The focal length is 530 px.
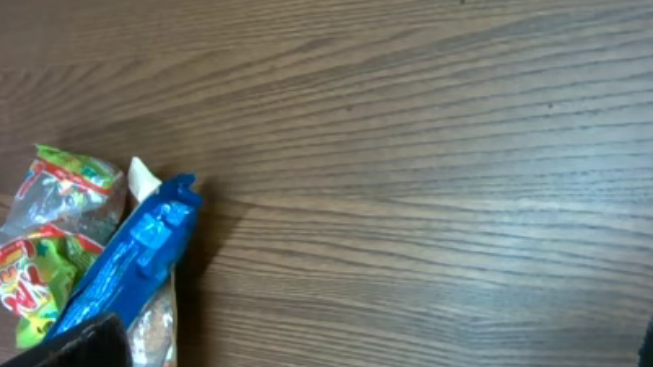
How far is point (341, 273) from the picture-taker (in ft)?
1.223

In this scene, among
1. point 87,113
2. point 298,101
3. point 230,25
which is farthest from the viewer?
point 87,113

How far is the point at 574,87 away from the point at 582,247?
98 mm

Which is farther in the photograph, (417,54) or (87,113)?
(87,113)

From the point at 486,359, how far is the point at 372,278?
8.9cm

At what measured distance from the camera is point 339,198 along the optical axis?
37.9 cm

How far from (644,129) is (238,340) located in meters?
0.310

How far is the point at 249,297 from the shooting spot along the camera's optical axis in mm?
404

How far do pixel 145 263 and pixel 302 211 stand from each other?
4.30 inches

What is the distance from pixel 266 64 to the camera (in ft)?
1.384

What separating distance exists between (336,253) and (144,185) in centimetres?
16.5

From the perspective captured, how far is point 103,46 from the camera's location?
1.670ft

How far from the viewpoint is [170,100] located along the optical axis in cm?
46.3

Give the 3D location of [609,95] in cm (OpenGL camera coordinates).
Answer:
(17.3, 5.3, -30.3)

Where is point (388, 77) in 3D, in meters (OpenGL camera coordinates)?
(0.045, 0.076, -0.372)

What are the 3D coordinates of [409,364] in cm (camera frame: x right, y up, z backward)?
(5.4, -11.6, -34.4)

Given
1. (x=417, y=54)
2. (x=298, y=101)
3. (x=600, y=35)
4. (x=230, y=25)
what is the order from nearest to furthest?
(x=600, y=35) → (x=417, y=54) → (x=298, y=101) → (x=230, y=25)

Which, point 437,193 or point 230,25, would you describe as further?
point 230,25

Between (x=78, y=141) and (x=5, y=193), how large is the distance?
0.102 metres

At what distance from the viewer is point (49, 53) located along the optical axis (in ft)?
1.781

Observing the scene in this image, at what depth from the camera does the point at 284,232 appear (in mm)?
397

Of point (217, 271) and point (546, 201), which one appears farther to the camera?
point (217, 271)

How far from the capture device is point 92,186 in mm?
428
